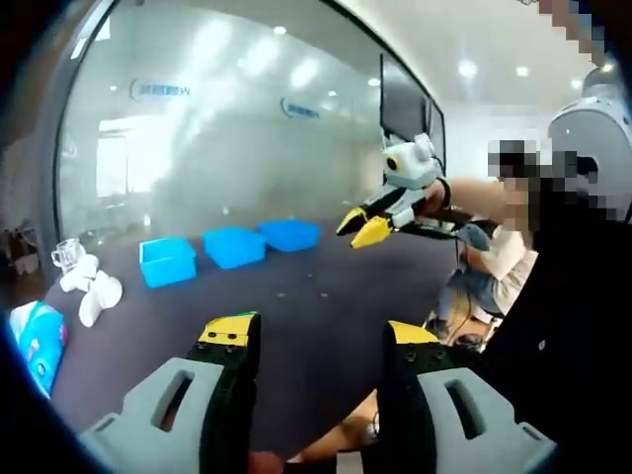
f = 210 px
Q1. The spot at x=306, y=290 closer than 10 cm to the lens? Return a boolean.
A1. false

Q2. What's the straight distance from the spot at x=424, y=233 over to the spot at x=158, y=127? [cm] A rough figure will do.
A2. 100

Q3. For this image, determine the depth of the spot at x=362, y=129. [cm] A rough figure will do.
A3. 126

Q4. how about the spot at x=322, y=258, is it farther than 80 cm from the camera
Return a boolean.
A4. false

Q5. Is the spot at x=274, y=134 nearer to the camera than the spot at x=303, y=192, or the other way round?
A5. spot at x=274, y=134

